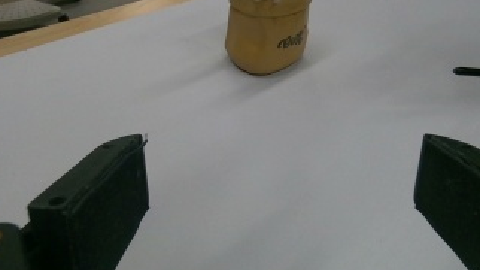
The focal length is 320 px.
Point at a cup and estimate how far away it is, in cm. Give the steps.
Position in the image: (269, 26)
Endpoints: (228, 10), (308, 18)
Apparent span = √((308 − 228)² + (18 − 10)²) = 80 px
Actual span ≈ 7.6 cm
Depth = focal length × actual span / apparent span = 320 × 7.6 / 80 = 30.4 cm
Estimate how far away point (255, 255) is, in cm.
18.9
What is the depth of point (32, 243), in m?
0.062
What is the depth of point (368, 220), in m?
0.206
